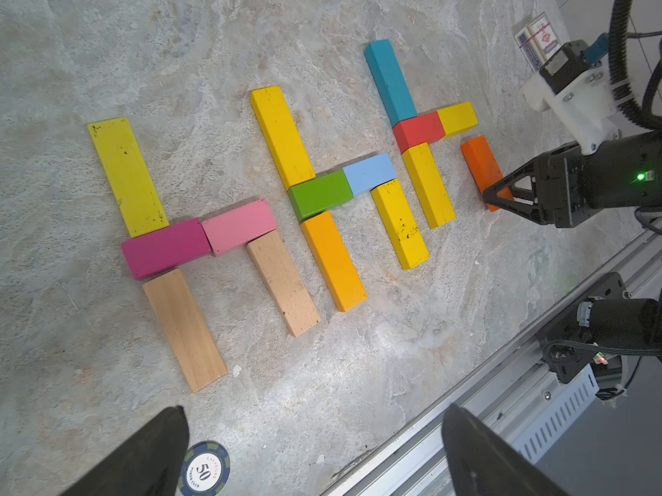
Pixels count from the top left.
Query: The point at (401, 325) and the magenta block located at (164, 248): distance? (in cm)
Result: 23.9 cm
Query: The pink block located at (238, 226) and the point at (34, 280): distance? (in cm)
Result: 14.7 cm
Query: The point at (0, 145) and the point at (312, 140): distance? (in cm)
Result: 24.2 cm
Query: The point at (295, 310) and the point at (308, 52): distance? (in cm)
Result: 25.6 cm
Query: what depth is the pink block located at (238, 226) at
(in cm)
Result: 24.4 cm
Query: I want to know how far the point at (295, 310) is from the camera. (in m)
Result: 0.249 m
